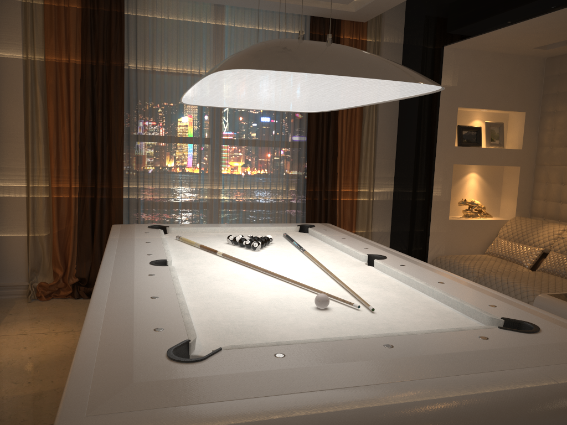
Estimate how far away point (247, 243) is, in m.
2.99
